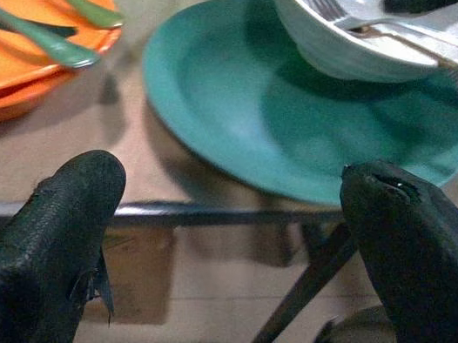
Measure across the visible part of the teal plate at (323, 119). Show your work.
Actual size: about 20.8 cm
Opposite edges: (148, 42), (452, 176)
Size in the image = sqrt((452 - 148)^2 + (176 - 42)^2) = 332 px
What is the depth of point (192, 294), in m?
0.81
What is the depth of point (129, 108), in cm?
25.1
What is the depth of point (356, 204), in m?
0.09
